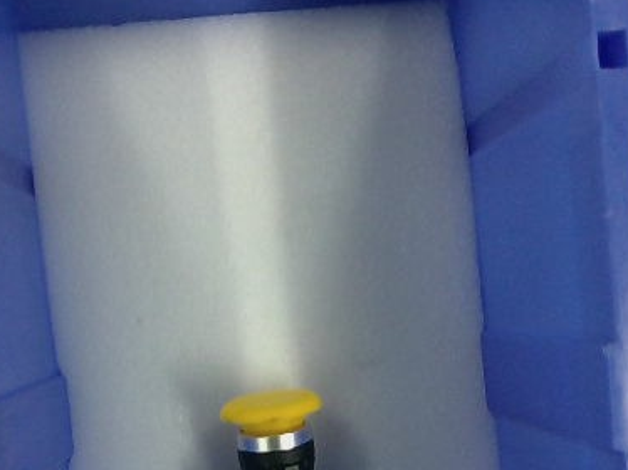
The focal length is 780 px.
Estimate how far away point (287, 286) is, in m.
0.314
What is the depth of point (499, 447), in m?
0.318
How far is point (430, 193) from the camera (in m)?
0.315
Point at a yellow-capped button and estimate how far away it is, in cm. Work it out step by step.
Location: (279, 412)
Edges: (220, 412), (309, 412)
Size in the image = 309 - 220 = 89 px
Real size ≈ 3.4 cm
Depth = focal length · real size / size in the image = 780 · 3.4 / 89 = 29.8 cm
